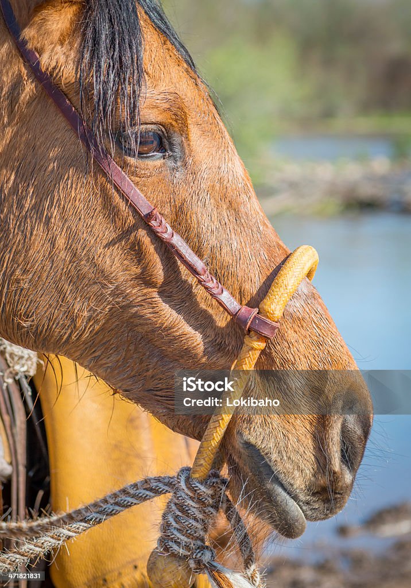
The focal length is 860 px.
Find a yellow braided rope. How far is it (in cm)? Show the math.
Pixel: (252, 349)
Edges: (193, 476), (306, 245)
Span in the image = sqrt((306 - 193)^2 + (476 - 245)^2) = 257 px
True span: about 27.0 cm
Depth = focal length * true span / span in the image = 860 * 27.0 / 257 = 90.4 cm
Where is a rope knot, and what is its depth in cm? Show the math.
Pixel: (192, 517)
Edges: (183, 557), (212, 471)
Span in the image = sqrt((212 - 183)^2 + (557 - 471)^2) = 91 px
True span: about 9.5 cm
Depth = focal length * true span / span in the image = 860 * 9.5 / 91 = 89.8 cm
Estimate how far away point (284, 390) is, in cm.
90.3
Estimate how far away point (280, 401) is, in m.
0.903
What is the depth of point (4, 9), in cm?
90.7
